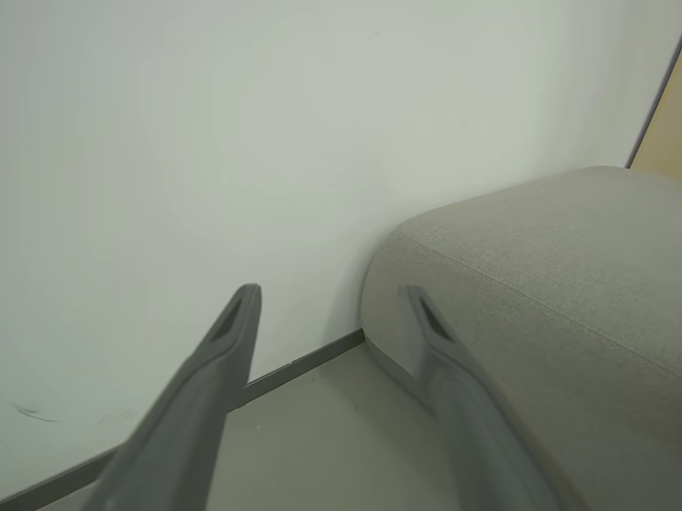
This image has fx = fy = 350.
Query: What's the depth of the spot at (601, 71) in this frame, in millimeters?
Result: It's roughly 926 mm from the lens.
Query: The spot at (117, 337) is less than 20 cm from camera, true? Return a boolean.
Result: false
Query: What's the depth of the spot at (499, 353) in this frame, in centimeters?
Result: The spot at (499, 353) sits about 45.1 cm away.
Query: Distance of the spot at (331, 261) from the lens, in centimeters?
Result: Depth: 62.0 cm.
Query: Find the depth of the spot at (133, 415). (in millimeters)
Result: Looks like 505 mm.
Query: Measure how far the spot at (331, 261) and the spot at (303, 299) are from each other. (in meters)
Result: Around 0.083 m, point to point.
